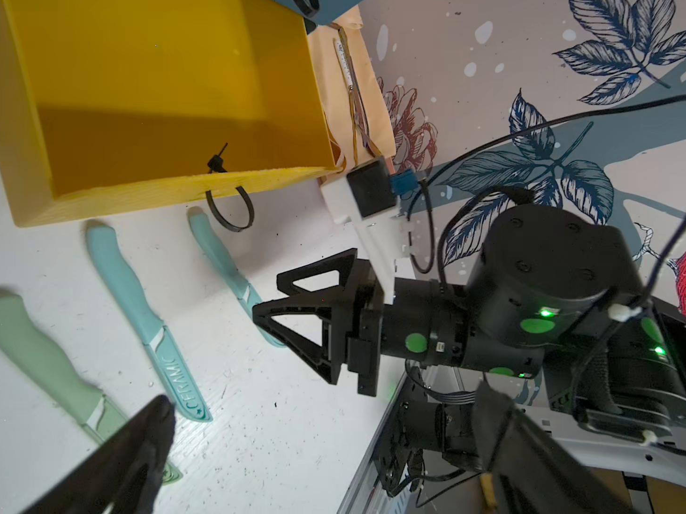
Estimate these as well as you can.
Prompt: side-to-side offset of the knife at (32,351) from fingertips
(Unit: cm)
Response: Left by 17.5 cm.

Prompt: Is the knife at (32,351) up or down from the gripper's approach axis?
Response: Down.

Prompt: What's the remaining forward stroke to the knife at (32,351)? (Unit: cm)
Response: 7.4 cm.

